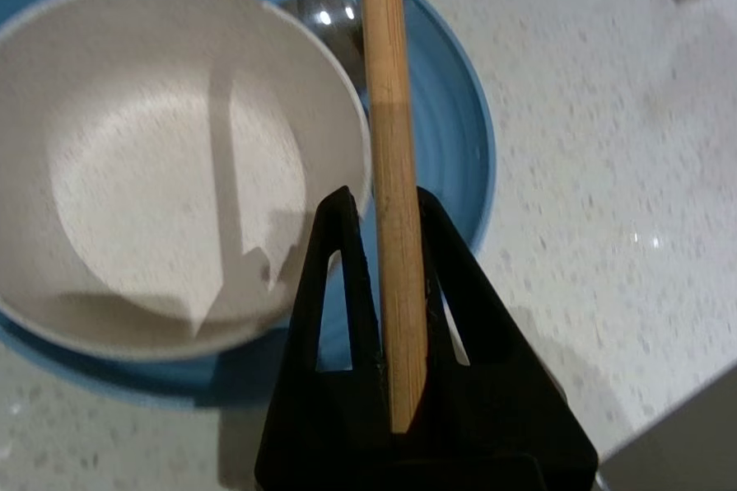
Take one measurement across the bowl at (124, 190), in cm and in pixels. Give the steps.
Real span ~ 11.8 cm
Endpoints: (21, 326), (269, 3)
Apparent span = sqrt((269 - 21)**2 + (326 - 3)**2) = 407 px
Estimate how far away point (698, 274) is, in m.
0.24
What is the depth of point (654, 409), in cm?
20.9
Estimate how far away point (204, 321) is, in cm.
18.1
